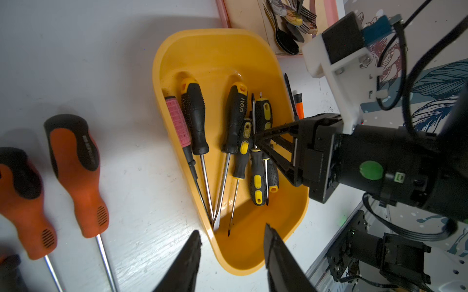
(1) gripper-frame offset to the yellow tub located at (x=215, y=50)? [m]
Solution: left by 0.021; up by 0.092; forward by 0.160
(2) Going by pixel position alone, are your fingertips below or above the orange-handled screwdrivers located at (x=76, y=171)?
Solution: below
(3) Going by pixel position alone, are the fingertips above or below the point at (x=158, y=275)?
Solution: above
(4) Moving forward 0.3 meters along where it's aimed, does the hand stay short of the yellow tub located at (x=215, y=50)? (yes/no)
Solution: no
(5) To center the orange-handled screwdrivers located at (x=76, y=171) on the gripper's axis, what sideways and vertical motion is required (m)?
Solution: left by 0.126; up by 0.009
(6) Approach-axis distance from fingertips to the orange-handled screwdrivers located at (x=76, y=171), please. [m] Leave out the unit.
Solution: 0.045
